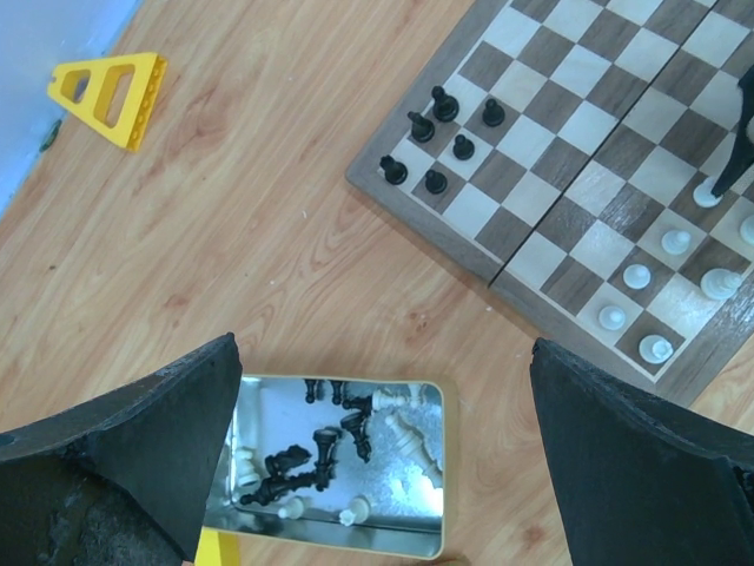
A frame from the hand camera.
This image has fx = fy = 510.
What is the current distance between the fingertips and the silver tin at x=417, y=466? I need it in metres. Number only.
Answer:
0.258
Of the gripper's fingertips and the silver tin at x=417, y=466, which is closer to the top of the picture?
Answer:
the gripper's fingertips
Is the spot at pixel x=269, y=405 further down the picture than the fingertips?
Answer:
yes
